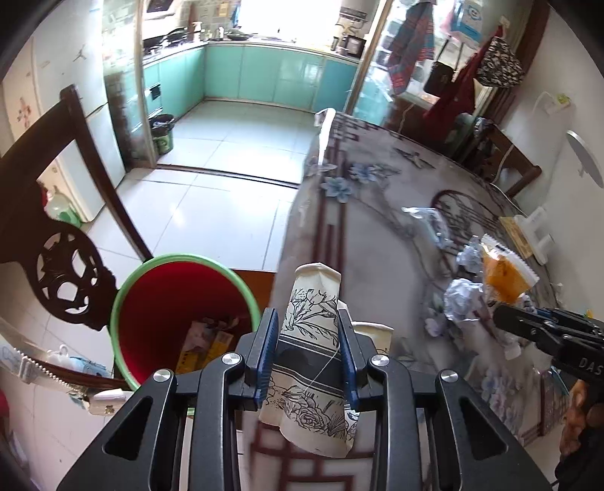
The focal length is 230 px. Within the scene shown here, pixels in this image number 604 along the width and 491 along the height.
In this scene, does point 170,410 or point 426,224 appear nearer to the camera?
point 170,410

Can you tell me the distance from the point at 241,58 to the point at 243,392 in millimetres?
2741

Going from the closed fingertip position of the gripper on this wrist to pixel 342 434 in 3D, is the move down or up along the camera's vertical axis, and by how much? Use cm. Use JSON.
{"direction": "down", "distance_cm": 4.5}

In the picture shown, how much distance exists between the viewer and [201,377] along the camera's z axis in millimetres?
67

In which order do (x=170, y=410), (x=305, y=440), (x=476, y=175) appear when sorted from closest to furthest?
(x=170, y=410) < (x=305, y=440) < (x=476, y=175)

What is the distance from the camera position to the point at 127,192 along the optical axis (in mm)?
1204

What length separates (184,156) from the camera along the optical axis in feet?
4.883

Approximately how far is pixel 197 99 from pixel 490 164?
273.9 cm

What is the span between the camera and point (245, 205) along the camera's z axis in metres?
1.323

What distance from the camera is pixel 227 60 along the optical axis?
173.3 cm

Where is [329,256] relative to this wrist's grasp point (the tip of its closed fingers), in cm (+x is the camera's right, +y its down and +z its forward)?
(3.6, -3.3, 17.4)

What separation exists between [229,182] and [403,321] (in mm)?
1403

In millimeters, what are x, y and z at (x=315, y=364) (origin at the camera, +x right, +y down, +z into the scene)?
(6, 47, 91)

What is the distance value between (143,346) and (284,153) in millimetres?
1683

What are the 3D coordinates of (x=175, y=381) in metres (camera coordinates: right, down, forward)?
(-0.045, 0.045, 0.065)

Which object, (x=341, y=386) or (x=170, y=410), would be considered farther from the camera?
(x=341, y=386)

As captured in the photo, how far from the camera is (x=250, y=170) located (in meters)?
1.507

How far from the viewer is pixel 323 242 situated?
0.316 m

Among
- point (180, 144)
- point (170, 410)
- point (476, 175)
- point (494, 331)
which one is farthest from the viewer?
point (180, 144)

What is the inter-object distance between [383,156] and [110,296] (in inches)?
27.34

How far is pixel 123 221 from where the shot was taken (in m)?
0.381

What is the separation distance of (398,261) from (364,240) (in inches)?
2.44

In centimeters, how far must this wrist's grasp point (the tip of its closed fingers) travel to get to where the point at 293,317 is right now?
3.1

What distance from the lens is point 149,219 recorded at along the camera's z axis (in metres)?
1.137

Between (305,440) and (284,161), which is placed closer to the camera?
(305,440)

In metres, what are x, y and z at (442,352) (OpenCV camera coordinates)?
(0.192, 0.134, 0.256)

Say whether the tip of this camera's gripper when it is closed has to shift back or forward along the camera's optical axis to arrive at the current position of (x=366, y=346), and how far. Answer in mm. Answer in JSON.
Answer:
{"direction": "back", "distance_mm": 40}
